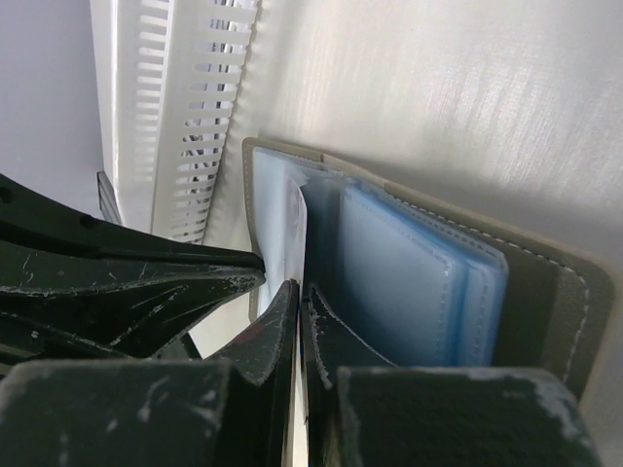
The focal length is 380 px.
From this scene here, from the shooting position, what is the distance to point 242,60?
182mm

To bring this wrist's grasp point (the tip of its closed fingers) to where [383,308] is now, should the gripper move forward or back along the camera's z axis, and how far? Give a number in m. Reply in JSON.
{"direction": "back", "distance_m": 0.037}

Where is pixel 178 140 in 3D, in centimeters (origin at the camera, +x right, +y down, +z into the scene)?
(-6.6, -4.8, 18.9)

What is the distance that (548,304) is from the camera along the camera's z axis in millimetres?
85

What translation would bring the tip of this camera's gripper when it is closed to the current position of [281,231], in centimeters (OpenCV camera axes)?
(-0.9, -2.3, 2.0)

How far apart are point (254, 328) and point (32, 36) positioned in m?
0.677

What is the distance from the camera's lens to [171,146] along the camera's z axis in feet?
0.621

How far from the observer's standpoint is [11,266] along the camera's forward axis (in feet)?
0.465

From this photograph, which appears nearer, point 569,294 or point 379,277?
point 569,294

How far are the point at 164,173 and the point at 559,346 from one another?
0.185m

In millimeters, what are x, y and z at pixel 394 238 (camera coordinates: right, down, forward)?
(23, 1, 104)

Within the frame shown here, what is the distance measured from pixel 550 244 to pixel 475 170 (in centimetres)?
2.5

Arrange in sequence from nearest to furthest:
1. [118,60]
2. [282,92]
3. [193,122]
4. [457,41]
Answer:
1. [457,41]
2. [282,92]
3. [193,122]
4. [118,60]

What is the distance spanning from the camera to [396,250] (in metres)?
0.104

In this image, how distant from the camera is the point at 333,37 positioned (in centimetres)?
13.4

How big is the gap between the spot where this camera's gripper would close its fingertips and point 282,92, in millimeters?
85

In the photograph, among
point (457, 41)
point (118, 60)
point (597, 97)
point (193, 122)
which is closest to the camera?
point (597, 97)

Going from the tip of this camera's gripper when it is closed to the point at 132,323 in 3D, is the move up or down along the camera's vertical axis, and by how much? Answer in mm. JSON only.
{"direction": "down", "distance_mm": 23}

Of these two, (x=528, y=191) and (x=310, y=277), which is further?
(x=310, y=277)

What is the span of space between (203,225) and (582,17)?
0.230 m

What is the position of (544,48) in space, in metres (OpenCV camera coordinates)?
(0.050, -0.040, 0.080)

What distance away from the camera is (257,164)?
17.9cm

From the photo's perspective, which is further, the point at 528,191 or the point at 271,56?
the point at 271,56

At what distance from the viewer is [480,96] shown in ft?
0.306

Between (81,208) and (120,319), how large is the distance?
0.621 meters

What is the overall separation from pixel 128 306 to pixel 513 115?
0.573 feet

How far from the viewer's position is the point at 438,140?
0.105m
